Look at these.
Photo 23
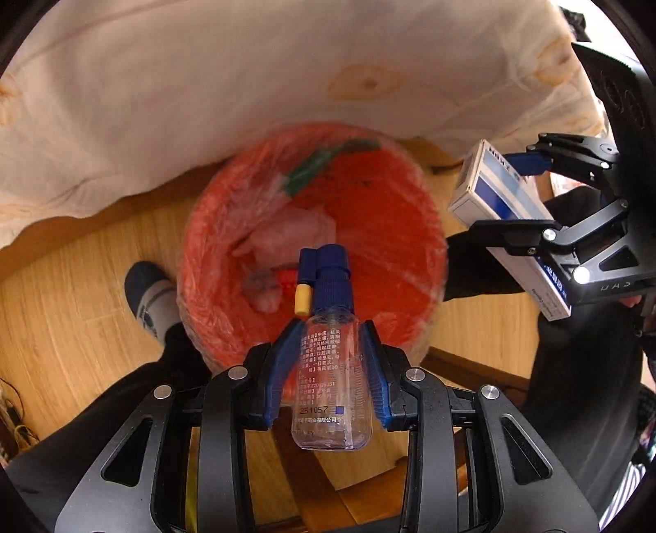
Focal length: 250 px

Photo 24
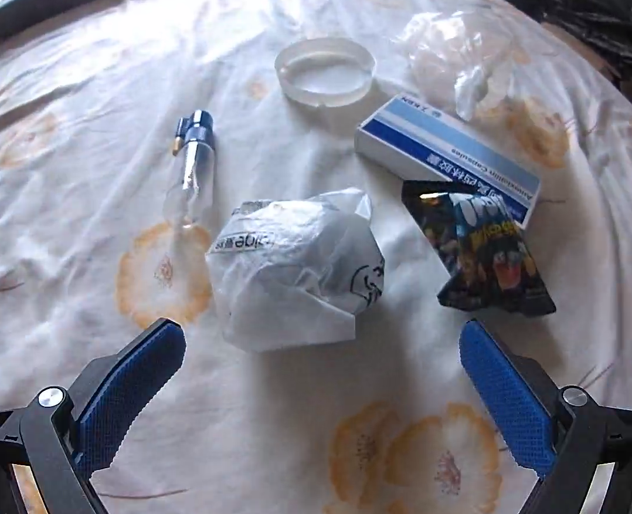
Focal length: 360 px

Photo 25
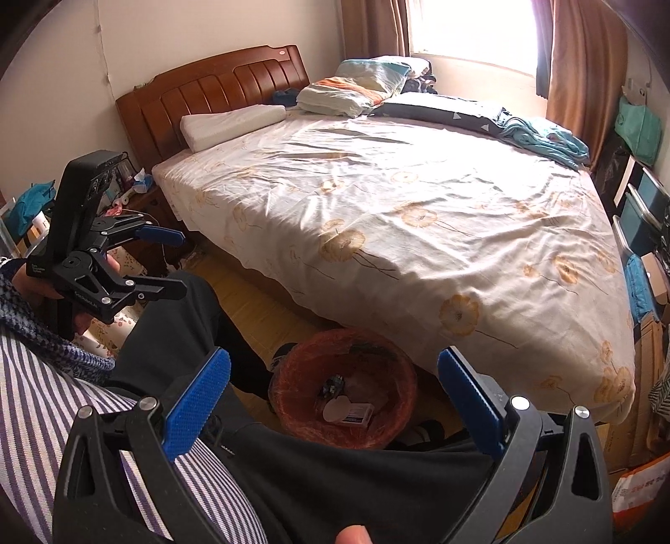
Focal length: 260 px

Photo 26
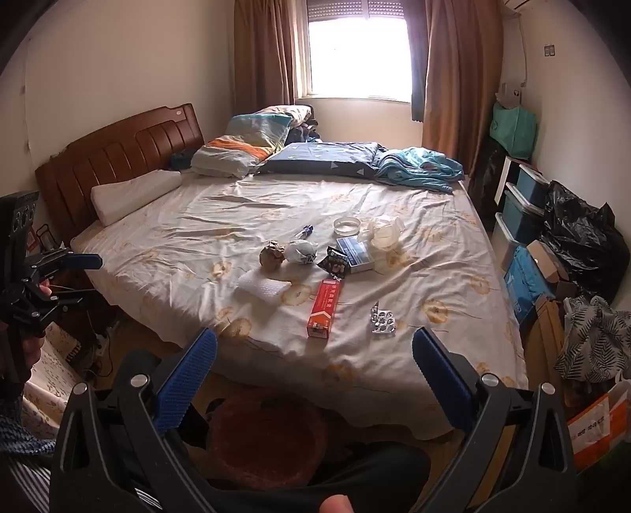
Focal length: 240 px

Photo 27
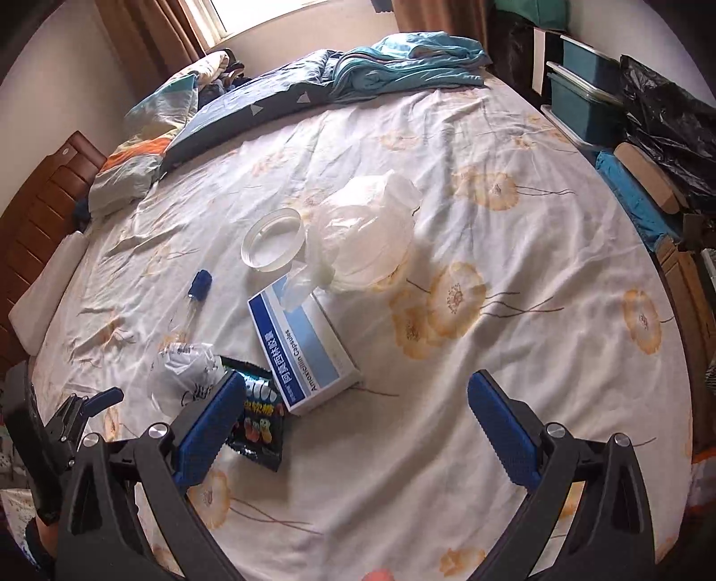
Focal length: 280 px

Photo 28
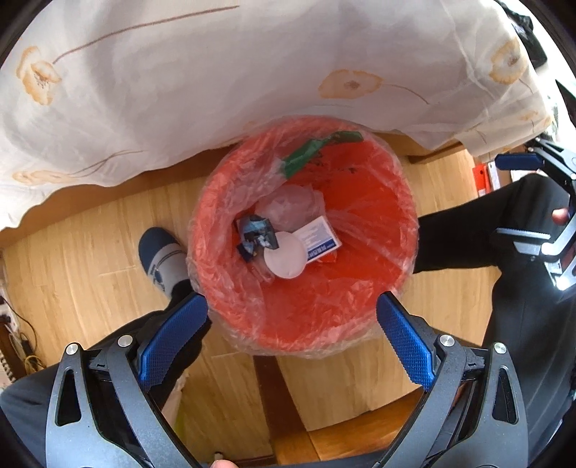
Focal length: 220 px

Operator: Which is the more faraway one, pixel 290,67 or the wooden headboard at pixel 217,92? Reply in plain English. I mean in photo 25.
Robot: Farther: pixel 290,67
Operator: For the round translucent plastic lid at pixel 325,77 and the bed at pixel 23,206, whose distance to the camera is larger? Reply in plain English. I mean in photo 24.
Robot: It's the round translucent plastic lid.
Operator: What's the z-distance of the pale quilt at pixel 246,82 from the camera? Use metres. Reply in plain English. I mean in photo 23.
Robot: 0.107 metres.
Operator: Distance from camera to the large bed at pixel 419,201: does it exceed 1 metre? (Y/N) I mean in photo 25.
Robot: N
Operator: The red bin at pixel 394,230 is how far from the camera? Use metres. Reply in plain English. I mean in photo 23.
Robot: Its depth is about 0.353 metres.
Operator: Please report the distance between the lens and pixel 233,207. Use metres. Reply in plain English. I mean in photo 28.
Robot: 0.250 metres or so.
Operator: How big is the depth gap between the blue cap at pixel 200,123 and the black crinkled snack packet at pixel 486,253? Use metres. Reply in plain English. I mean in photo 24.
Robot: The blue cap at pixel 200,123 sits 0.067 metres further back.
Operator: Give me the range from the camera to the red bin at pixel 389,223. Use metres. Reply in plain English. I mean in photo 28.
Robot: The red bin at pixel 389,223 sits about 0.326 metres away.
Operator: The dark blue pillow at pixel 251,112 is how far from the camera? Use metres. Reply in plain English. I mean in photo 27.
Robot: Looks like 0.617 metres.
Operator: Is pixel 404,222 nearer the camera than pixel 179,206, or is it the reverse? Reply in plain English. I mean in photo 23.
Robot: Pretty sure it's pixel 404,222.
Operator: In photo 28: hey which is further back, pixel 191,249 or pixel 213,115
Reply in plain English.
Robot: It's pixel 191,249.
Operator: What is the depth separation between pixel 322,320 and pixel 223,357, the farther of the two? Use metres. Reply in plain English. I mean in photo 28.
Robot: Estimated 0.217 metres.
